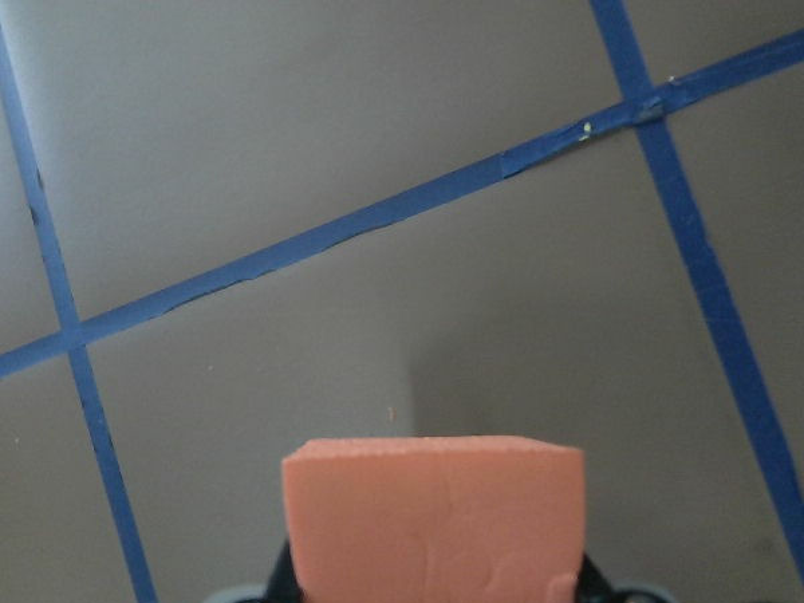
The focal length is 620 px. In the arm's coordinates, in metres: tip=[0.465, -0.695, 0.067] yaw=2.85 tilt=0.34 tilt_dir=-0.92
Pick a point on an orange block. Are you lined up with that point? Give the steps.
Orange block: at (426, 539)
Spot straight below the gripper: (424, 547)
Gap right in the image ~ 0.008 m
Gap up in the image ~ 0.011 m
Image right, in the arm's axes = (cos(yaw), sin(yaw)) = (cos(2.85), sin(2.85)) = (-0.958, 0.287)
Image up, in the arm's axes = (-sin(yaw), cos(yaw)) = (-0.287, -0.958)
Move = gap right * image right + gap up * image up = 0.008 * (-0.958, 0.287) + 0.011 * (-0.287, -0.958) = (-0.011, -0.008) m
Target = tip + move = (0.465, -0.695) + (-0.011, -0.008) = (0.454, -0.703) m
Length of the move = sqrt((-0.011)**2 + (-0.008)**2) = 0.014 m
Lined up (within 0.02 m)? 0.014 < 0.02, so yes
